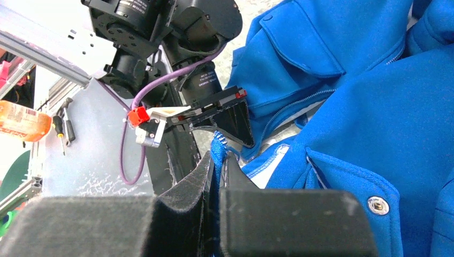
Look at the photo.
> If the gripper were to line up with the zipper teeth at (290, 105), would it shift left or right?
right
